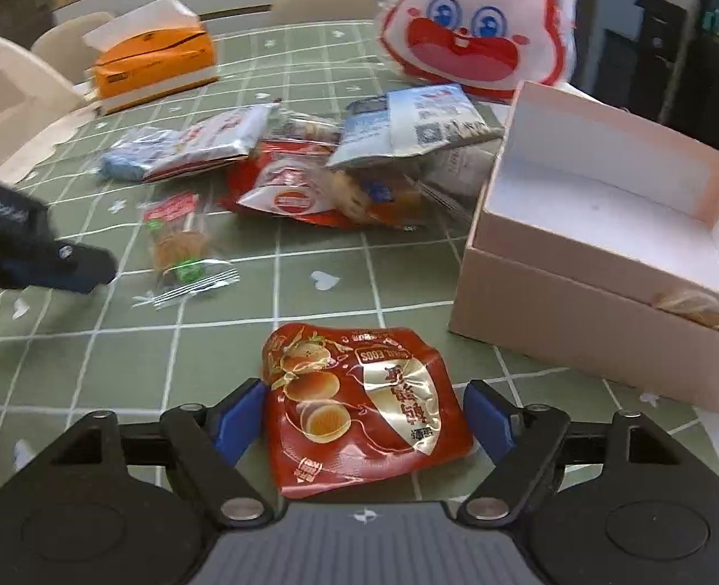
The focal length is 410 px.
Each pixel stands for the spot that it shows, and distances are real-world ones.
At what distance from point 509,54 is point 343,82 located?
0.18 m

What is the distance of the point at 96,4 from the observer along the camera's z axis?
928mm

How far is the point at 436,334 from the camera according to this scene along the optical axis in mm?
190

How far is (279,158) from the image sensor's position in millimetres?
263

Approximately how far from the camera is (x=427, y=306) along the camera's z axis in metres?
0.20

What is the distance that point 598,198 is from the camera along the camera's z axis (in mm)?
269

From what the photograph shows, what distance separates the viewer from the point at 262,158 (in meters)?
0.26

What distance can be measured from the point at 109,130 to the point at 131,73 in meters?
0.08

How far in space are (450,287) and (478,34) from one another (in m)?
0.30

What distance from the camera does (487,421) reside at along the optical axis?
0.346 feet

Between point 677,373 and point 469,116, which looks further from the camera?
point 469,116

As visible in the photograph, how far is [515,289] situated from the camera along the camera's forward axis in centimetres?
15.9

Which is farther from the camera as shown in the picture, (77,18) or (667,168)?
(77,18)

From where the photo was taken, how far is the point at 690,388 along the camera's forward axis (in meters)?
0.15

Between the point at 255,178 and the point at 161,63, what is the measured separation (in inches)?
11.70

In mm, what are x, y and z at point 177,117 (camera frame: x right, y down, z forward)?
(-191, -182, 379)

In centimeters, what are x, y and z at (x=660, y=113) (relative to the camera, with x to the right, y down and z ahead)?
(163.9, -97.2, 167.3)

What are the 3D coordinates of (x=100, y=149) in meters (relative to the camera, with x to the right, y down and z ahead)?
(-0.262, -0.143, 0.343)

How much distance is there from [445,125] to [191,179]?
19.2cm

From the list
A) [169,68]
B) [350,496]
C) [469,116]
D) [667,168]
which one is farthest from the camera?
[169,68]

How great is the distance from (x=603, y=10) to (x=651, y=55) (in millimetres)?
926

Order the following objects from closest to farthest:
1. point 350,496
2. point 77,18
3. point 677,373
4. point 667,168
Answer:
point 350,496, point 677,373, point 667,168, point 77,18

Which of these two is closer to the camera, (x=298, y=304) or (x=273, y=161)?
(x=298, y=304)
